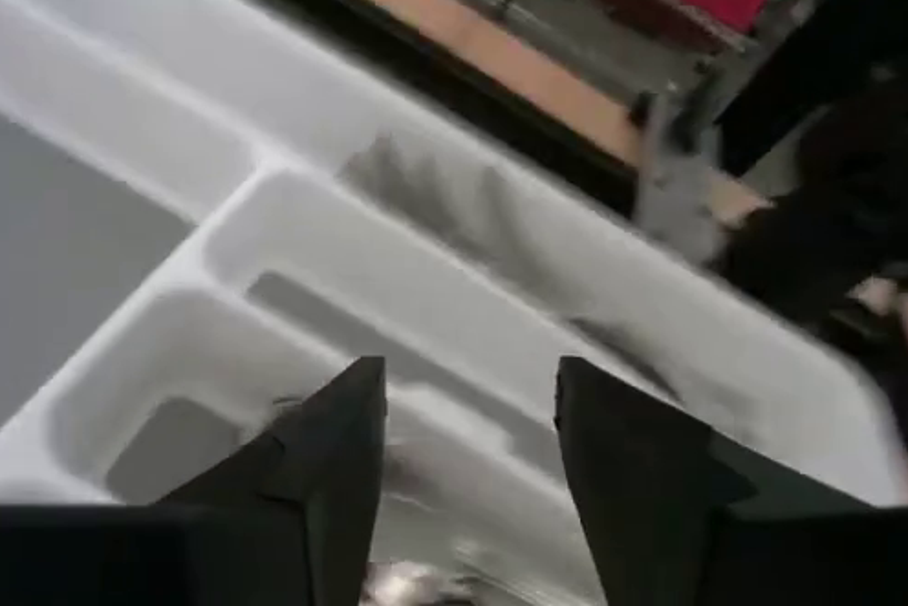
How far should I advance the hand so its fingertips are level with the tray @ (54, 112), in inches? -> It's 4.5 in.
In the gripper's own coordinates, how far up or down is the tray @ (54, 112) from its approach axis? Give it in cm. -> It's 4.1 cm up in the gripper's frame.
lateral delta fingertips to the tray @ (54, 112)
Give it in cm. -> That's 13.9 cm to the left.
